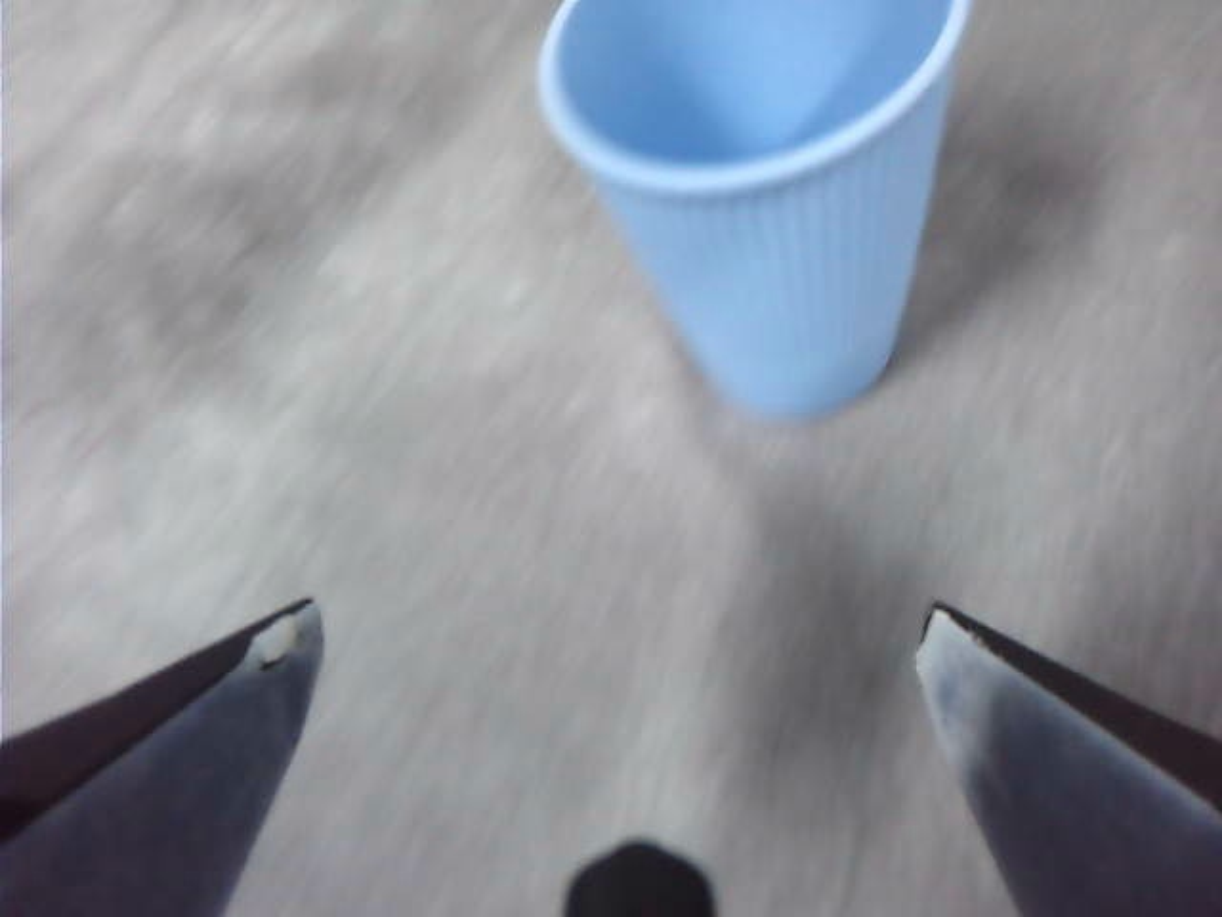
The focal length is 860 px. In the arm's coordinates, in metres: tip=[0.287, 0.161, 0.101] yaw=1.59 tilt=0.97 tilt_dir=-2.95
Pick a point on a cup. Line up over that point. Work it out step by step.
Cup: pixel (764, 213)
Where the gripper would land: (710, 764)
Offset right in the image ≈ 0.028 m
Offset up in the image ≈ 0.069 m
Image right, in the arm's axes = (cos(yaw), sin(yaw)) = (cos(1.59), sin(1.59)) = (-0.019, 1.000)
Image up, in the arm's axes = (-sin(yaw), cos(yaw)) = (-1.000, -0.019)
Move = offset right * image right + offset up * image up = 0.028 * (-0.019, 1.000) + 0.069 * (-1.000, -0.019) = (-0.070, 0.027) m
Target = tip + move = (0.287, 0.161) + (-0.070, 0.027) = (0.217, 0.188) m
Length of the move = sqrt((-0.070)^2 + 0.027^2) = 0.075 m
Already lined up (within 0.02 m)? 0.075 >= 0.02, so no
